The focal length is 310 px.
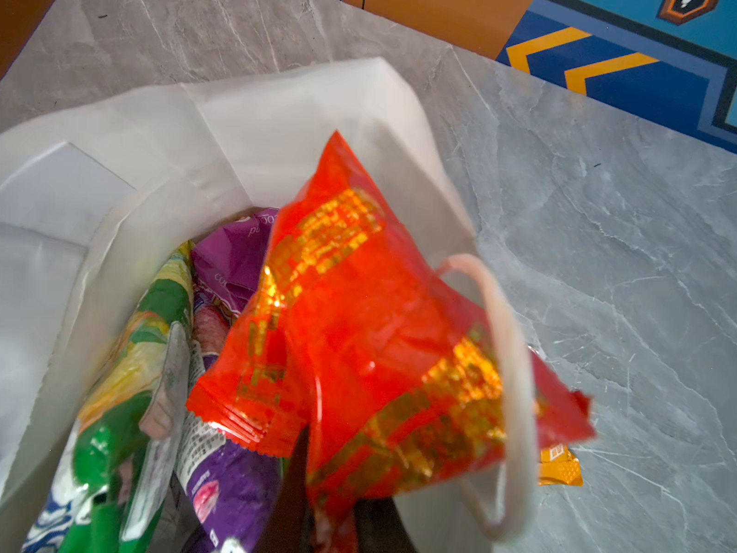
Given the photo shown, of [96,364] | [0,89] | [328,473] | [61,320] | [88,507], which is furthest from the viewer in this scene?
[0,89]

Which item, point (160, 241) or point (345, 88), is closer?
point (345, 88)

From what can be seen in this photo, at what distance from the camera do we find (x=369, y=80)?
89mm

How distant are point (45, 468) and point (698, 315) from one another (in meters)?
0.597

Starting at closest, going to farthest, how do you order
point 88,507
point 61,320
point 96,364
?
point 88,507
point 61,320
point 96,364

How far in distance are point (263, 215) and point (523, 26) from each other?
42.3 cm

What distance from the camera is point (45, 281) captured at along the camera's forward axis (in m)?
0.096

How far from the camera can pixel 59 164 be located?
8.0 cm

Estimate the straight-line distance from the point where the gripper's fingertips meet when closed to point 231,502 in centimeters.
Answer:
5.2

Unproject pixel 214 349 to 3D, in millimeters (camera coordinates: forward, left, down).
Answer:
(152, 80, 35)

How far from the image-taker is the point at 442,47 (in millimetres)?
431

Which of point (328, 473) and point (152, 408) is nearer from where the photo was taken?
point (328, 473)

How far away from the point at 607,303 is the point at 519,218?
136 millimetres

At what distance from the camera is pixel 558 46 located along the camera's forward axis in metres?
0.420

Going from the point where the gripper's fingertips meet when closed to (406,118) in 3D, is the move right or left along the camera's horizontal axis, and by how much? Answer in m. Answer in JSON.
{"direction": "right", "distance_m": 0.023}

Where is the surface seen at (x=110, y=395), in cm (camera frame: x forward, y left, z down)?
(9.3, 8.4, 3.6)

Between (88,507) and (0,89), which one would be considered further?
(0,89)

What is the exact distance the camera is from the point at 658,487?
1.218 feet

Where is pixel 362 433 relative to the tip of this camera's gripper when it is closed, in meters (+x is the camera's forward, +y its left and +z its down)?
(-0.034, -0.011, -0.020)

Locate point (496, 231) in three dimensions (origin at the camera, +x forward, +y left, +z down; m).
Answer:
(0.395, -0.151, -0.051)

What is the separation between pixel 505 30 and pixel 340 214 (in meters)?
0.490

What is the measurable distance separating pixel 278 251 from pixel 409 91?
0.057 meters

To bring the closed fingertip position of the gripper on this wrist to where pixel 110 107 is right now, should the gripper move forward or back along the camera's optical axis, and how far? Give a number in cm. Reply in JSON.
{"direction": "back", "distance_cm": 2.2}

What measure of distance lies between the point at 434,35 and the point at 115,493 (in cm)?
55.6

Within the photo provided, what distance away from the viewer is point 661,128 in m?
0.455

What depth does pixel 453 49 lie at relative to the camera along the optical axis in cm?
43.3

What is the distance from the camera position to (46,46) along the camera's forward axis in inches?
13.79
